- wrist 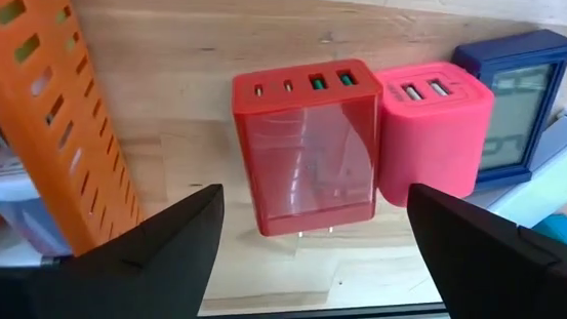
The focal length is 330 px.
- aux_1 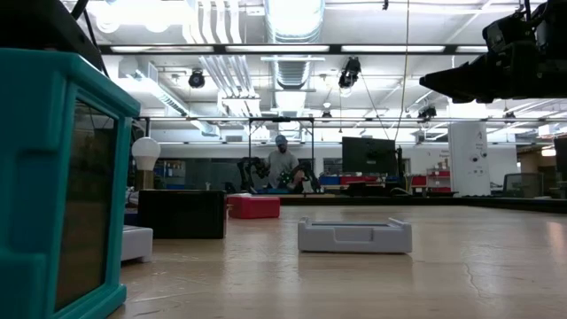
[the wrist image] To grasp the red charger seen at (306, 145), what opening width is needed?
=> 4.3 cm
